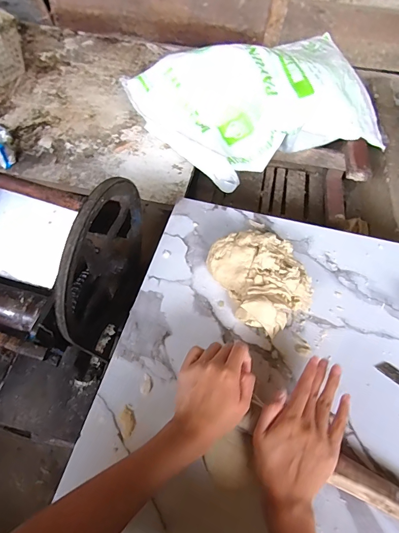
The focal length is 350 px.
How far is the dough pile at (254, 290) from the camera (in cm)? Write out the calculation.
Opposite edges: (226, 235), (282, 330)
Real size ≈ 16.0 cm
Apparent size = sqrt((282 - 226)^2 + (330 - 235)^2) = 110 px
Depth = focal length * real size / apparent size = 350 * 16.0 / 110 = 50.9 cm
